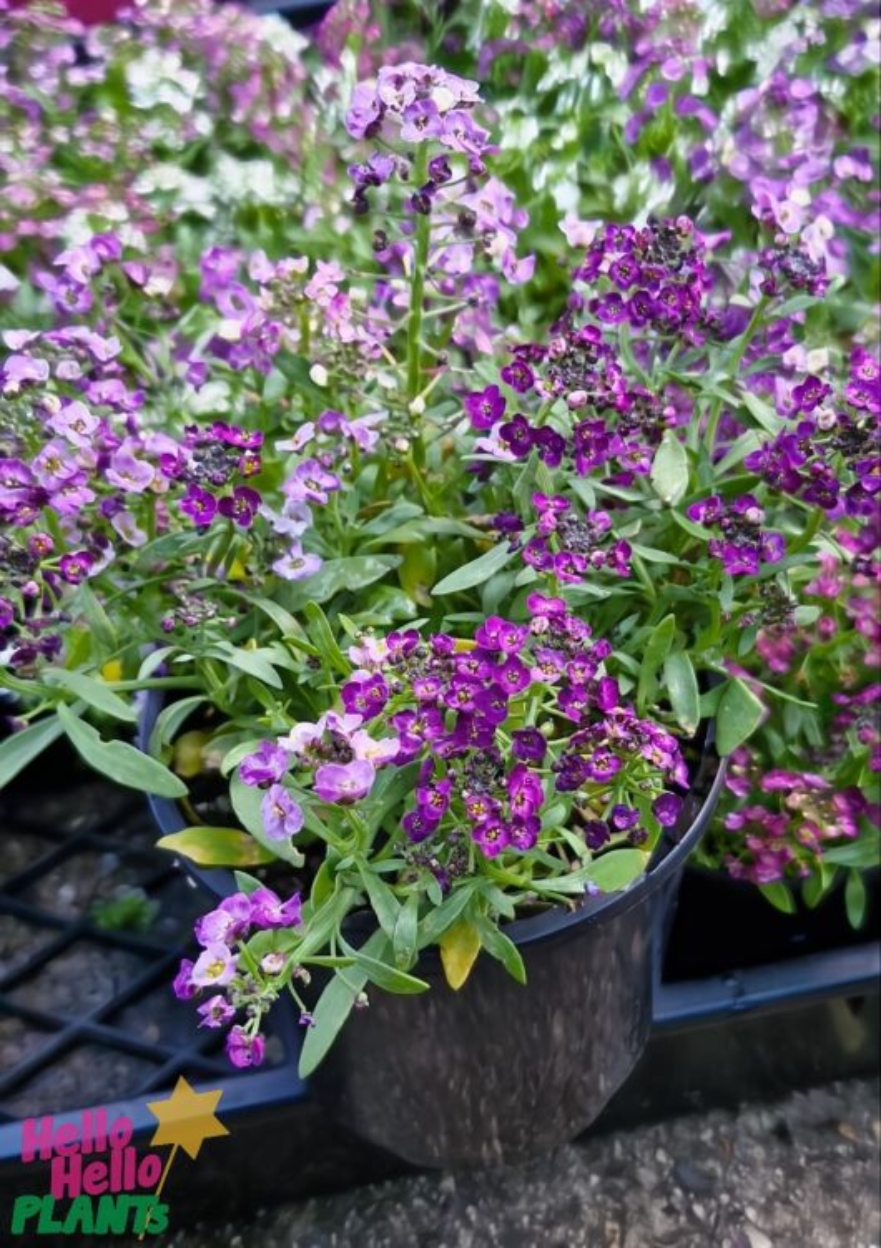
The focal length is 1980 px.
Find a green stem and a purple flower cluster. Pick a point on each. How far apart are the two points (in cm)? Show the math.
Green stem: pixel (418, 286), depth ≈ 34.7 cm
Purple flower cluster: pixel (509, 750), depth ≈ 31.7 cm
Gap in the image plane ≈ 8.1 cm
Depth gap = 34.7 - 31.7 = 3.0 cm
Distance = √(gap in the image plane² + depth gap²) = √(8.1² + 3.0²) = 8.6 cm
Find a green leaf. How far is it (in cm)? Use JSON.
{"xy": [334, 1009], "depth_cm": 31.6}
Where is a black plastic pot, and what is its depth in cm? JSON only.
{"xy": [506, 1029], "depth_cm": 36.0}
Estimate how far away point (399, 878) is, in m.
0.326
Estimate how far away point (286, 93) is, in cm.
47.3
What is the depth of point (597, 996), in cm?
36.8
